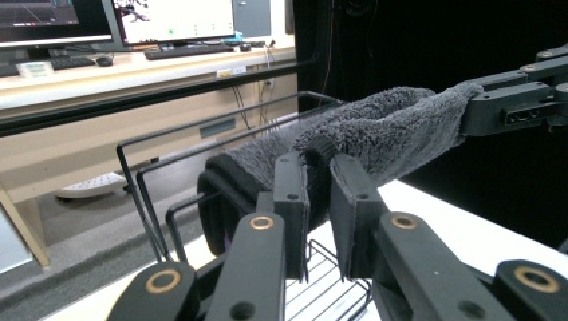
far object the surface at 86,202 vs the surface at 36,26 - the surface at 86,202
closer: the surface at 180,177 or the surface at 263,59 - the surface at 263,59
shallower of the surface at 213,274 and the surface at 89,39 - the surface at 213,274
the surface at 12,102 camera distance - 1.0 meters
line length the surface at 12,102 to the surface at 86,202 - 0.8 meters
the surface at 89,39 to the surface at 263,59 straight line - 0.8 meters
